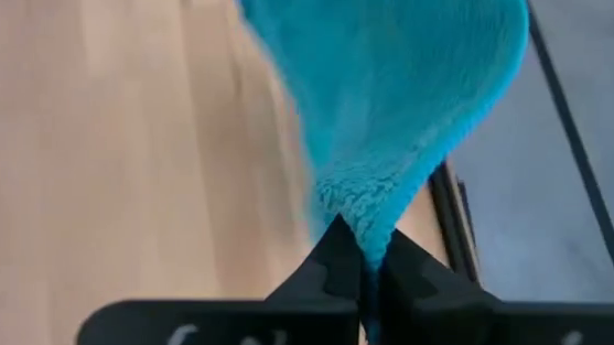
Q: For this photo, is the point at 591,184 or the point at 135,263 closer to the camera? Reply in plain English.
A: The point at 135,263 is nearer.
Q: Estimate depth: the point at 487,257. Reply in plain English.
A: Depth: 135 cm.
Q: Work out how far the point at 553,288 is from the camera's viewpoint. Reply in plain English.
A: Maybe 138 cm.
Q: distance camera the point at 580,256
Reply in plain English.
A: The depth is 144 cm.
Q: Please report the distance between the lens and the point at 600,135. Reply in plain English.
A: About 158 cm.
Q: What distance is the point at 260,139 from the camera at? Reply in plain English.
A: Approximately 38 cm.
